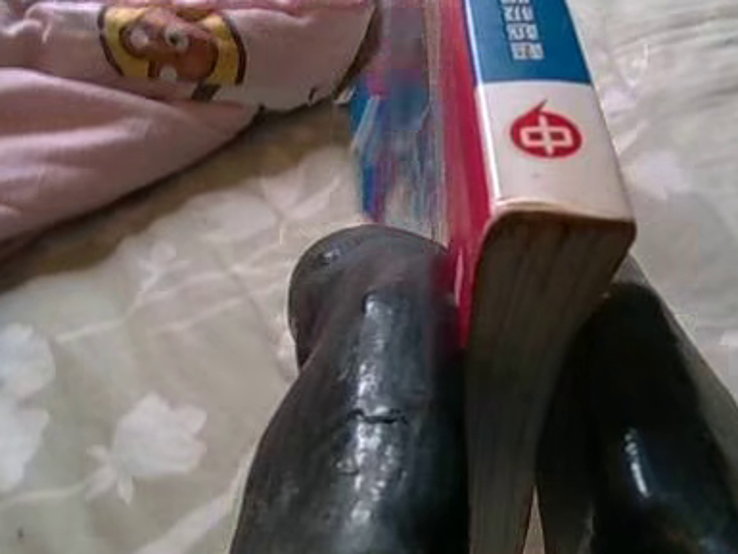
Checking: how far is point (x=545, y=386) from my camera right now in inches?
about 2.8 inches

Given point (x=204, y=472) and point (x=562, y=206), return the one farther from the camera.
point (x=204, y=472)

State how much farther from the camera point (x=641, y=31) is than point (x=257, y=311). I need it in inches.
about 3.1 inches

How far is point (x=204, y=472) from point (x=585, y=163) in inches?
about 11.6 inches

Find out if point (x=181, y=87) is farther than 28 inches from the camera
Reply YES or NO.
NO

What distance is point (x=585, y=163) from the camera at in inches?
about 2.5 inches

Report the point-to-point distance between point (x=181, y=87) and point (x=562, y=206). I need it in inches.
about 15.4 inches

